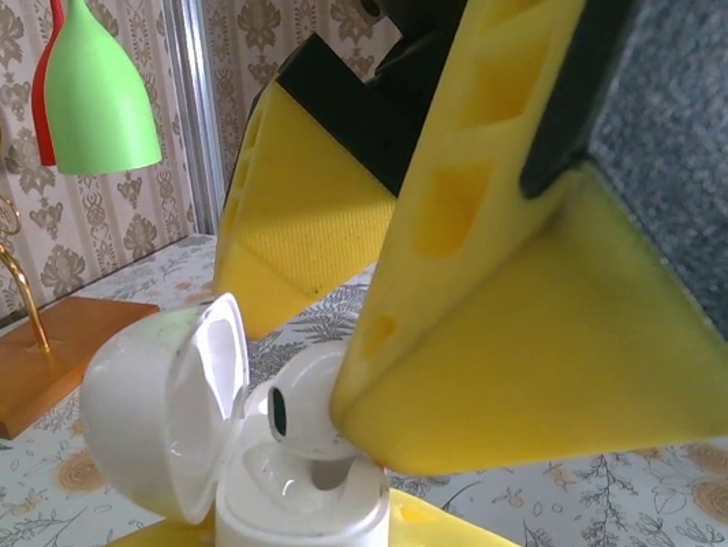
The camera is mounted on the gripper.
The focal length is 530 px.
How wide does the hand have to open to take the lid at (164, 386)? 2.1 cm
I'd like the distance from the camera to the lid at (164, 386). 5.8 cm
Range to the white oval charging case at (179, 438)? 5.9 cm
